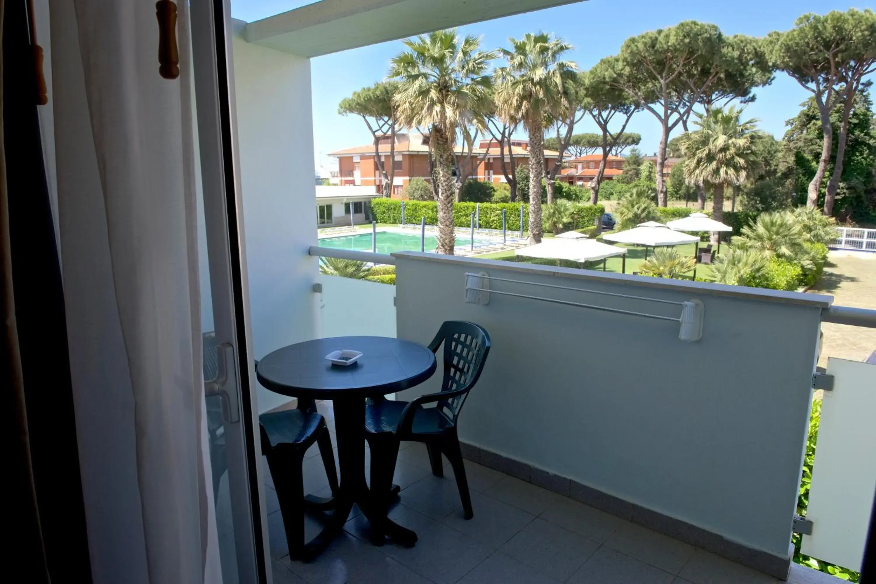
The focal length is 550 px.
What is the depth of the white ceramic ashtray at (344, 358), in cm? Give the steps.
Opposite edges: (325, 356), (361, 356)
True size ≈ 16.0 cm
Apparent size = 361 - 325 = 36 px
Distance from the camera = focal length · true size / apparent size = 550 · 16.0 / 36 = 244.4 cm
